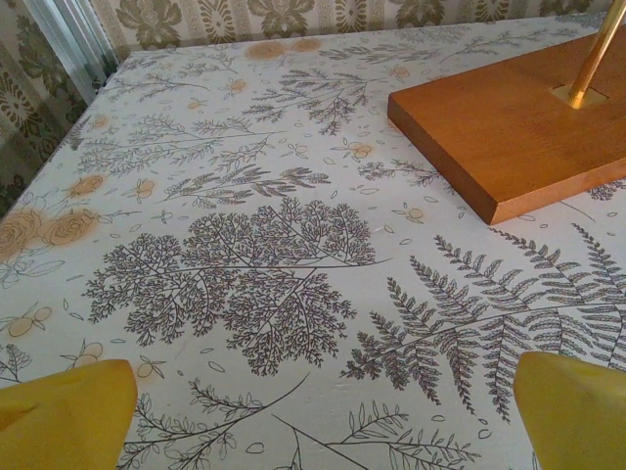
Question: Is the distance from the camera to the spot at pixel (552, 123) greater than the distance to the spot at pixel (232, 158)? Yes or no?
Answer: no

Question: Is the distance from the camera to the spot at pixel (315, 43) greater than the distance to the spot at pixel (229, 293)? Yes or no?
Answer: yes

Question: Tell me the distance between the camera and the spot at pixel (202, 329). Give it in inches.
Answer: 7.2

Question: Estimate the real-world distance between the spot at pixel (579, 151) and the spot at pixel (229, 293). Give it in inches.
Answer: 8.1

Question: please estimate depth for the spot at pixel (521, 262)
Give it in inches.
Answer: 7.4

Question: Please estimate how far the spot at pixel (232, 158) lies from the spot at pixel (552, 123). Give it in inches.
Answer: 8.1

